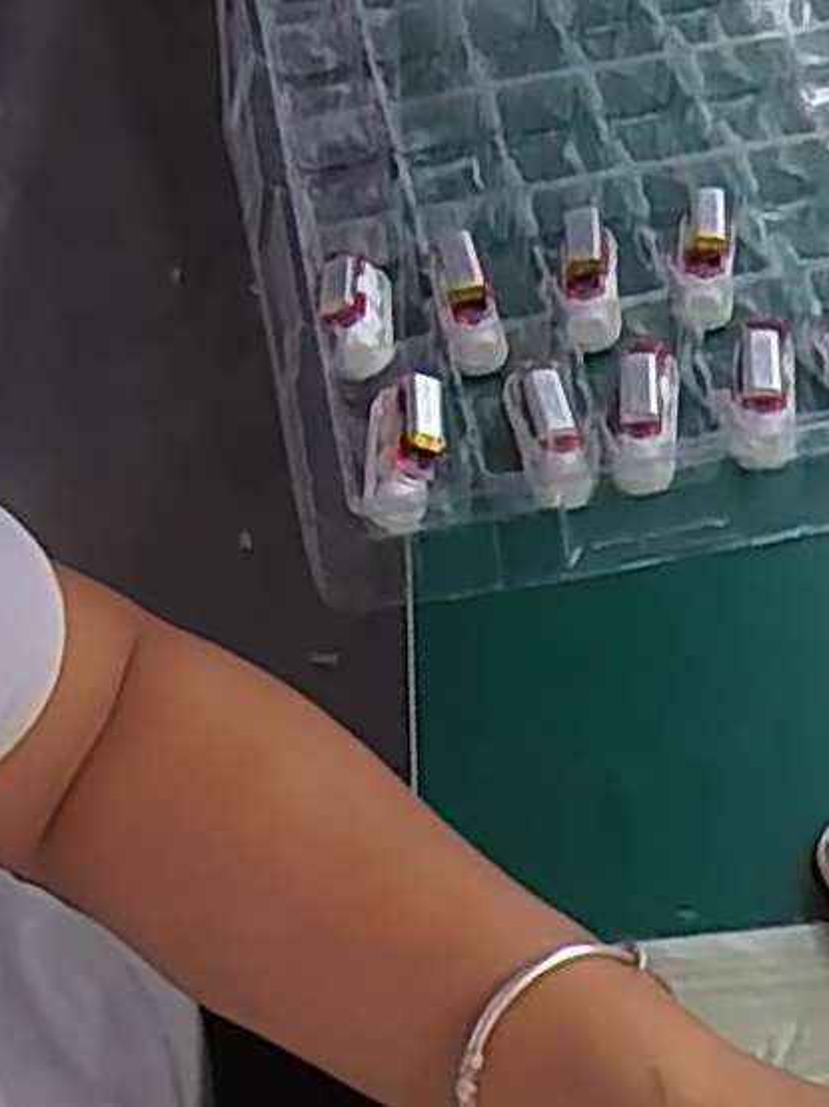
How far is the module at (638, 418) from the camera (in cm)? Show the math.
Edge pixels: (645, 339), (638, 496)
Physical span ≈ 5.5 cm
Span in pixels = √((645 − 638)² + (496 − 339)²) = 157 px
Focal length ≈ 1390 px
Depth = focal length × physical span ÷ span in pixels = 1390 × 5.5 ÷ 157 = 48.7 cm
